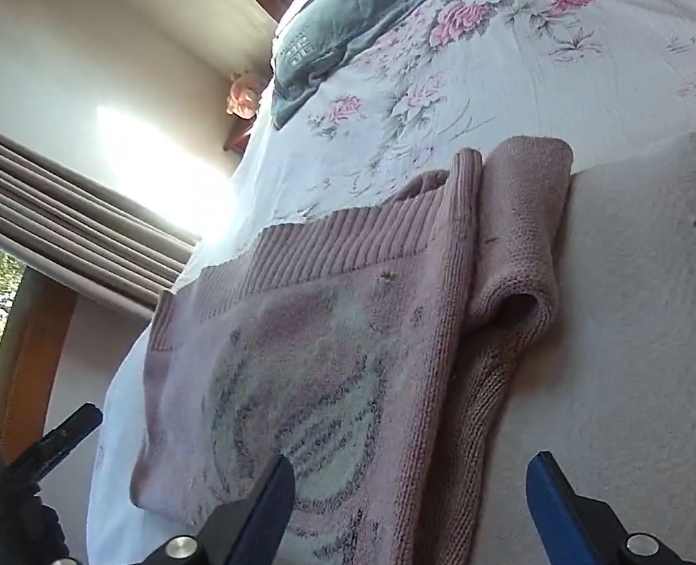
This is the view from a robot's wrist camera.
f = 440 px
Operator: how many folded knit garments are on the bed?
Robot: There is one folded knit garment on the bed.
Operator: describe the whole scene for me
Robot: A folded dusty pink knit garment with a ribbed edge and a worn pale print lies on a bed with floral bedding. A green-grey cushion sits at the far end, with a curtain and a sunlit wall off to the left. Dark gripper fingers show along the bottom edge.
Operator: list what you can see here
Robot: knitwear, floral bedding, green-grey cushion, curtain, wall, gripper fingers
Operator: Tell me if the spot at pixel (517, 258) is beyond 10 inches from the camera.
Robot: No
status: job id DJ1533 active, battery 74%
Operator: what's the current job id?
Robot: The current job id is DJ1533.
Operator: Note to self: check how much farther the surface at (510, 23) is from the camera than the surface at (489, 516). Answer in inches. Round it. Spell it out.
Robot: Nineteen inches
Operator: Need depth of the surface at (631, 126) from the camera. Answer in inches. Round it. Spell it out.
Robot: Thirteen inches
